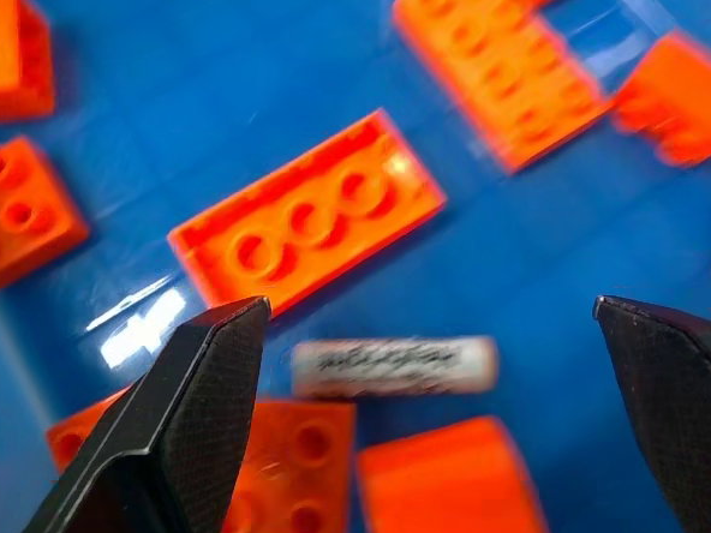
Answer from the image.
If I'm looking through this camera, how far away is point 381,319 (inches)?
~5 in
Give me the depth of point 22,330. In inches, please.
~5 in
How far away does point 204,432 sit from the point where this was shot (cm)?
~7 cm
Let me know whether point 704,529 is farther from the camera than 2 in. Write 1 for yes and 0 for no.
1
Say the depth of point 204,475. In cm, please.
~7 cm
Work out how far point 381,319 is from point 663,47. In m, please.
~0.11 m
